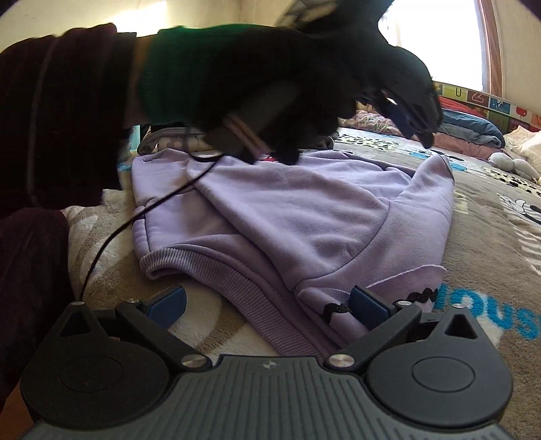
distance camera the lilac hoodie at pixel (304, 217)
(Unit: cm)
19.5 cm
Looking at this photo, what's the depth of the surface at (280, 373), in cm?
5.2 cm
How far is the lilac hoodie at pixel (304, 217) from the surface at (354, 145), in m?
0.563 m
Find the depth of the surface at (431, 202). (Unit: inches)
8.3 in
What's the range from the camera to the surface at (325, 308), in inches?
4.7 in
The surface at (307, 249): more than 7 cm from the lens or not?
yes
